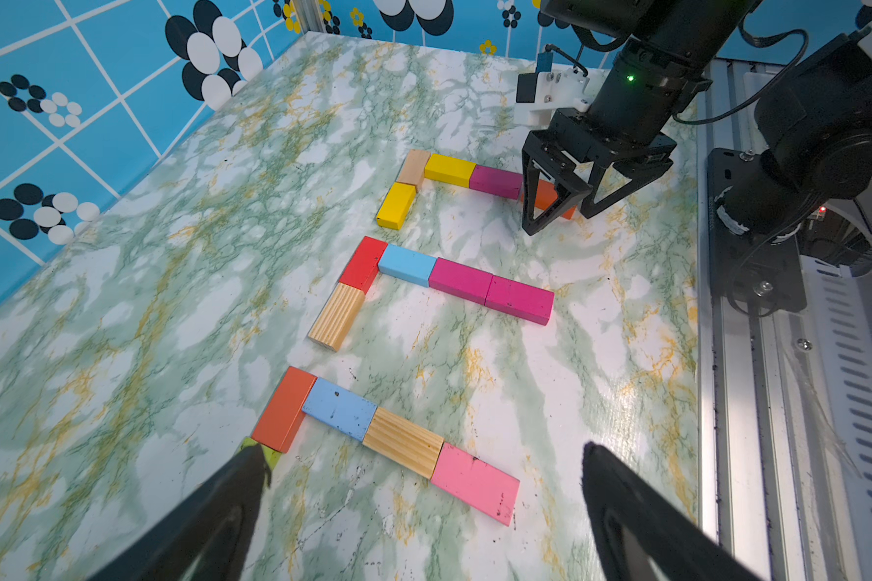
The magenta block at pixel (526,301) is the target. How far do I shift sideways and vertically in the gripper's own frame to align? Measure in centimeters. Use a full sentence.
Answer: Aligning the claw with the magenta block at pixel (526,301) in the tool frame takes 10 cm to the right and 7 cm down.
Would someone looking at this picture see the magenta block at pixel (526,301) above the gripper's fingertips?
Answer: Yes.
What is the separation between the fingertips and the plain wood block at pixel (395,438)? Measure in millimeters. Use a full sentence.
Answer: The distance separating the plain wood block at pixel (395,438) from the fingertips is 183 mm.
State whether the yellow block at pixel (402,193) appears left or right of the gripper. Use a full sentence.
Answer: The side of the gripper that the yellow block at pixel (402,193) is on is the left.
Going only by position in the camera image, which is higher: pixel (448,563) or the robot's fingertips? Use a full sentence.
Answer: The robot's fingertips are higher in the camera image.
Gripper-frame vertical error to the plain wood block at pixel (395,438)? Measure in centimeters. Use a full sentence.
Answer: The gripper's vertical error to the plain wood block at pixel (395,438), expressed in its own frame, is 14 cm down.
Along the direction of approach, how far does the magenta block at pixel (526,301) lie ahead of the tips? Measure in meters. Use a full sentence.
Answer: Along where the gripper points, the separation between its tips and the magenta block at pixel (526,301) is 0.21 m.
